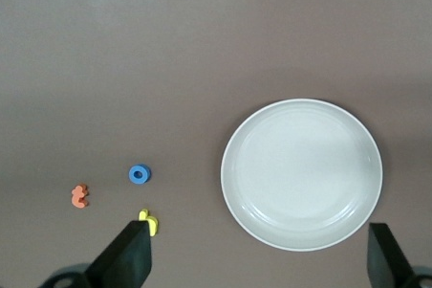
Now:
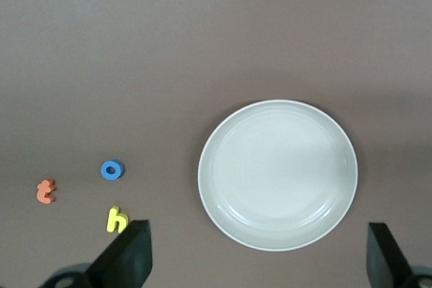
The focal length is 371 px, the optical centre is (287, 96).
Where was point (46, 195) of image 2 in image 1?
[80, 200]
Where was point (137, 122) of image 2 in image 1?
[160, 127]
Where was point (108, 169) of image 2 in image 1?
[135, 174]
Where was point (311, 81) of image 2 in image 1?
[330, 79]
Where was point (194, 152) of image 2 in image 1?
[217, 154]
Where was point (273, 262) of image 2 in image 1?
[301, 262]
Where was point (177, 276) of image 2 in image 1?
[207, 276]
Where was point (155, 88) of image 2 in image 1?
[175, 93]
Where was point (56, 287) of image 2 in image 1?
on the gripper
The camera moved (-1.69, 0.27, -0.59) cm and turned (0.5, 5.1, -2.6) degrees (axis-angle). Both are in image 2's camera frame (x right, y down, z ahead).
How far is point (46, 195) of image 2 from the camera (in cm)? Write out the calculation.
In image 1: (80, 200)
Lens distortion: small
With the camera's turn undone = (80, 200) rotated by (-0.5, -5.1, 2.6) degrees = (29, 199)
Disparity in x = 29 - 46 = -17 px
Pixels from centre = 29 - 287 = -258 px
Depth = (focal length · move right - pixels from centre · move ahead) / disparity = (371 · (-1.69) - (-258) · (-0.59)) / (-17) = (-626.99 - 152.22) / (-17) = -779.21 / (-17) = 45.8 cm
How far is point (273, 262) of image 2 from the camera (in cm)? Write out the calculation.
In image 1: (301, 262)
Lens distortion: small
With the camera's turn undone = (301, 262) rotated by (-0.5, -5.1, 2.6) degrees = (260, 266)
Disparity in x = 260 - 273 = -13 px
Pixels from centre = 260 - 287 = -27 px
Depth = (focal length · move right - pixels from centre · move ahead) / disparity = (371 · (-1.69) - (-27) · (-0.59)) / (-13) = (-626.99 - 15.93) / (-13) = -642.92 / (-13) = 49.5 cm
